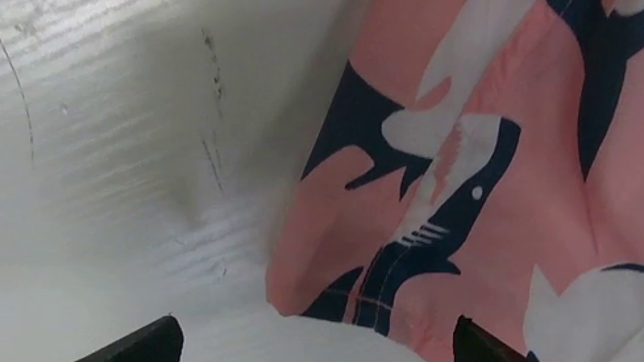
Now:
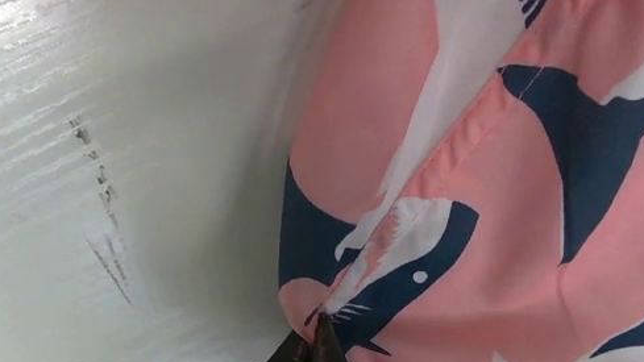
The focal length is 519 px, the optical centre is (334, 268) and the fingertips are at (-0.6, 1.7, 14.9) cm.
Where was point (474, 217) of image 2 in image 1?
[517, 132]
